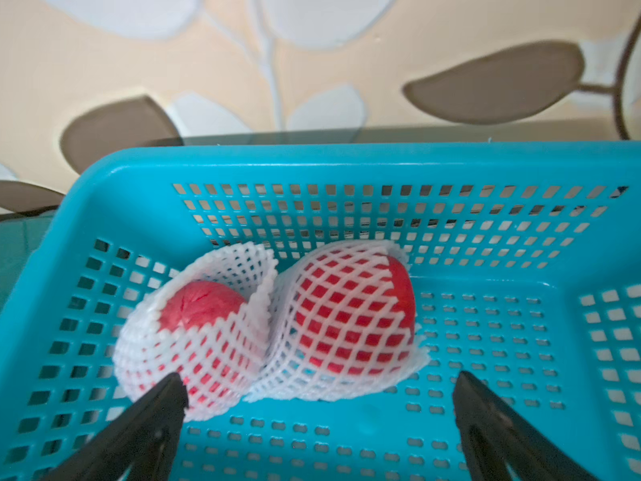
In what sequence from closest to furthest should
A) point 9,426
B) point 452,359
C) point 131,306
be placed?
point 9,426, point 131,306, point 452,359

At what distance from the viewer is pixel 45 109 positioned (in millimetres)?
154

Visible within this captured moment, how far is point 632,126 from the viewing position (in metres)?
0.205

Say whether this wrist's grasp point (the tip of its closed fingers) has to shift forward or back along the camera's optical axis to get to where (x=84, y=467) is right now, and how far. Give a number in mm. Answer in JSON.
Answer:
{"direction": "back", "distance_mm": 37}

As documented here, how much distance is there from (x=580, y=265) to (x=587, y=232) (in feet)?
0.106

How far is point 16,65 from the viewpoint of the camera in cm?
13.2

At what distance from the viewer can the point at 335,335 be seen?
14.0 cm

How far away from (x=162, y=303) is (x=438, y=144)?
0.159 metres

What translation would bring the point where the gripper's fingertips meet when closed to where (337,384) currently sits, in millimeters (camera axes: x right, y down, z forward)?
(10, 21, 47)

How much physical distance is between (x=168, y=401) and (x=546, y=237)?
216mm

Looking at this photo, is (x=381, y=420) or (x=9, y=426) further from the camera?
(x=381, y=420)

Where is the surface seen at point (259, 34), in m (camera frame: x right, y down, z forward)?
(-0.030, -0.094, 0.130)

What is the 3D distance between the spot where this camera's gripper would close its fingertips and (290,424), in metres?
0.118

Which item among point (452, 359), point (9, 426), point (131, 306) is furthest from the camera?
point (452, 359)

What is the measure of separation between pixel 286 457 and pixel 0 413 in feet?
0.485

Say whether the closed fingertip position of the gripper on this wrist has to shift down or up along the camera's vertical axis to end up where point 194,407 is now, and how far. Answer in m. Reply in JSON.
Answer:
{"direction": "down", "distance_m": 0.027}

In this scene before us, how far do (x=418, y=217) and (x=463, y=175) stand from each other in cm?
3.6

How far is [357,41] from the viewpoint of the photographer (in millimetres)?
136

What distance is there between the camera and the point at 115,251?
16.1cm

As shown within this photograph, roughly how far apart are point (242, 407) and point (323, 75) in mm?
212

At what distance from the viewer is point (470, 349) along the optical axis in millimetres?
198

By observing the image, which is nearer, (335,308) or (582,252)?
(335,308)

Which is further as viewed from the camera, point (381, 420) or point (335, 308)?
point (381, 420)

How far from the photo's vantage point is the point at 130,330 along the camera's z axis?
0.129 metres

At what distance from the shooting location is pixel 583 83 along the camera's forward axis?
0.170 metres

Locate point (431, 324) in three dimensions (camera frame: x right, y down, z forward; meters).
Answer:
(0.083, 0.058, 0.205)

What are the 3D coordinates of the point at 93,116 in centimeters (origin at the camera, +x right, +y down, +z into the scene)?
(-14.0, -7.1, 16.1)
